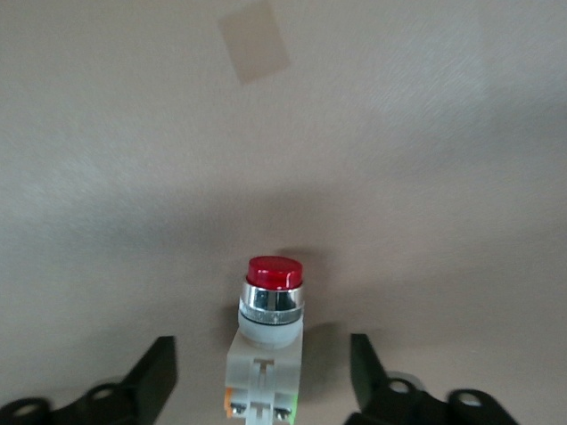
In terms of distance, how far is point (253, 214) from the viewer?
157 mm

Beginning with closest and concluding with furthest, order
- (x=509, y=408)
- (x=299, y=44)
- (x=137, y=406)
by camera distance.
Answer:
(x=137, y=406), (x=299, y=44), (x=509, y=408)

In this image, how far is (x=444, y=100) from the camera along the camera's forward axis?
5.64 inches

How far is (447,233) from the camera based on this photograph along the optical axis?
5.99 inches

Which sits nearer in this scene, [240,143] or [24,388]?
[240,143]

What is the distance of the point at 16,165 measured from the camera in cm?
16.0

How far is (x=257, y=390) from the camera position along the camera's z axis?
138 millimetres

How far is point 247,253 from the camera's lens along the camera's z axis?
0.160 meters

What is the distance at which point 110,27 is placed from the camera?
0.147 m

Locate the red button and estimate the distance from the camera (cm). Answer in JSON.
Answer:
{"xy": [268, 343], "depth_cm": 14.0}

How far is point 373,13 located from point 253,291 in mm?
123

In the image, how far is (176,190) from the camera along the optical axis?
15.7 cm

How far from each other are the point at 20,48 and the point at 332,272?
0.555 feet

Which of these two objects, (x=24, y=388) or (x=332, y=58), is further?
(x=24, y=388)

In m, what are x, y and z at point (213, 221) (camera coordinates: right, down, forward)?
(-0.032, 0.004, 0.158)

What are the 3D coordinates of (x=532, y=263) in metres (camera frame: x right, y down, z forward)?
(0.111, 0.023, 0.152)

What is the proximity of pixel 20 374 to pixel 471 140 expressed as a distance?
0.247 metres

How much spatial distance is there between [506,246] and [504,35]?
0.289ft
